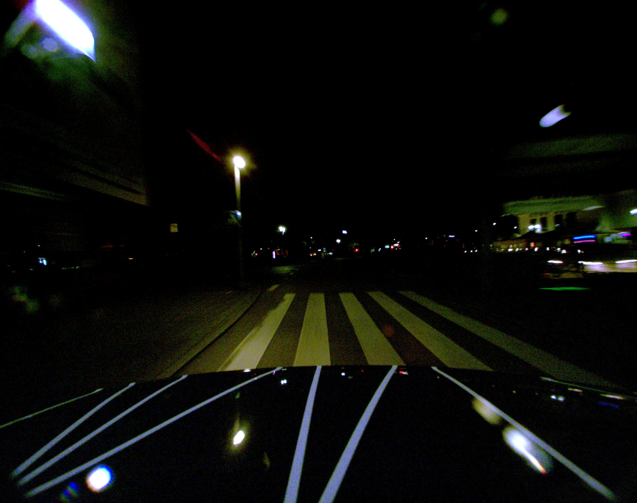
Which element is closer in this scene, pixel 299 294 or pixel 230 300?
pixel 230 300

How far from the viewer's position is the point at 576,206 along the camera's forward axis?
7.55 metres

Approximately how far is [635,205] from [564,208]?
32.6 metres

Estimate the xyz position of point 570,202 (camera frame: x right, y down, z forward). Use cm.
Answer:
(848, -173, 757)

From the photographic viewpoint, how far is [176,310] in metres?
6.60

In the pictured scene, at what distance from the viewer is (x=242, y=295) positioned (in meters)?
8.45

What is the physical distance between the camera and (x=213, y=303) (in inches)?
292

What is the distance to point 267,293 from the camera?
9001 mm

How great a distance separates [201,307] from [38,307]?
3.50 meters

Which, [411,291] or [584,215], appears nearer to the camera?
[411,291]

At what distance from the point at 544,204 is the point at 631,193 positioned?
33.3 metres

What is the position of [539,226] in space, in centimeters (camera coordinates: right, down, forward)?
(3509, -433, 3572)

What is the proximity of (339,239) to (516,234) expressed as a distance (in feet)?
117

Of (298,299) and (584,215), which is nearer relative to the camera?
(298,299)

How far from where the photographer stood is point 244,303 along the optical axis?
7.10 metres

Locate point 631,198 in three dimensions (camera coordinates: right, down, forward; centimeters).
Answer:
(3542, -630, 2544)

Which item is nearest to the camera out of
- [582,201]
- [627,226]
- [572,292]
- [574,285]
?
[572,292]

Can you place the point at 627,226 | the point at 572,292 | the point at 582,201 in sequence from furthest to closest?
1. the point at 627,226
2. the point at 582,201
3. the point at 572,292

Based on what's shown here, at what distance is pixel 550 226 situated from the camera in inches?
1333

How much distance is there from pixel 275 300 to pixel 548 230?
38.6m

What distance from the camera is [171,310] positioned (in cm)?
652

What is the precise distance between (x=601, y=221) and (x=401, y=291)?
124ft

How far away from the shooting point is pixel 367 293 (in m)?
7.92
